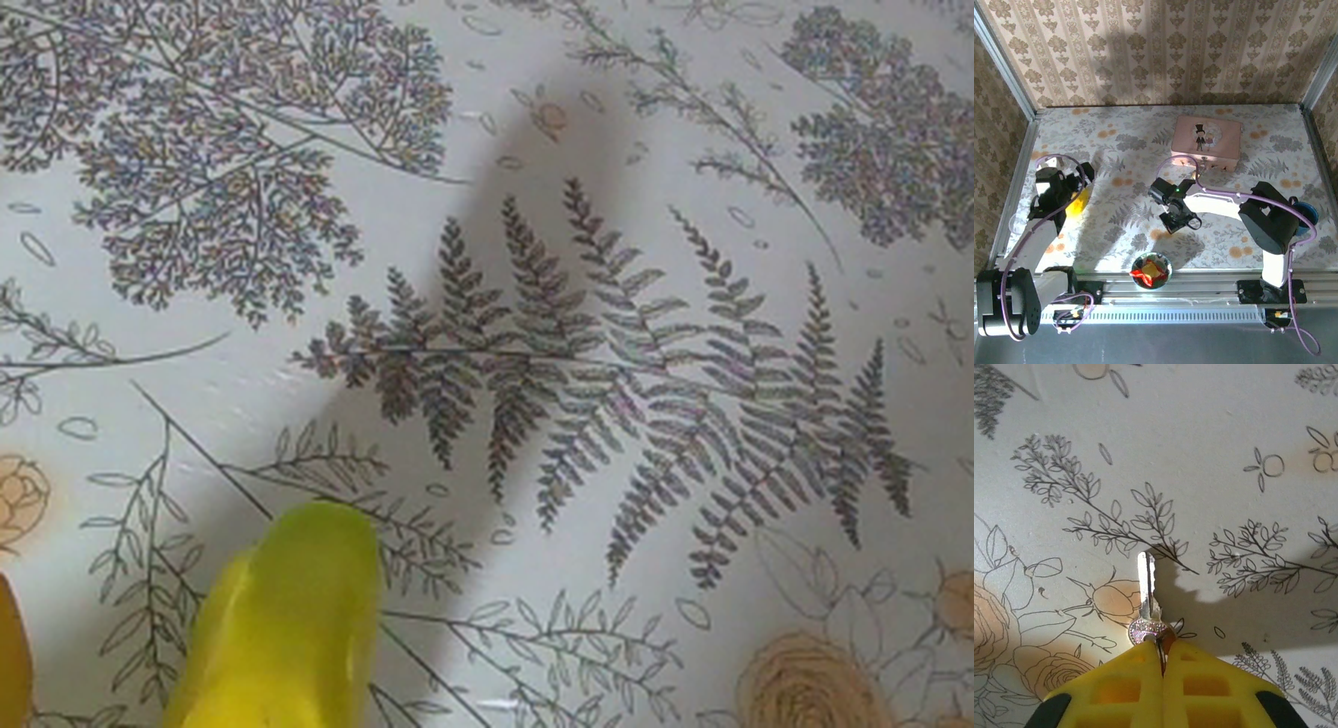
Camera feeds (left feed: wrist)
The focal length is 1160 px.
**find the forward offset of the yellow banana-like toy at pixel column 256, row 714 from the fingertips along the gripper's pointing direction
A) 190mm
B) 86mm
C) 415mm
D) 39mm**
D) 39mm

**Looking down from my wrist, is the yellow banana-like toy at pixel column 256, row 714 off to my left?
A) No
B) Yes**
B) Yes

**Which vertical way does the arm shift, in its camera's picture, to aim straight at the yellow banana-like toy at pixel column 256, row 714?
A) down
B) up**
A) down

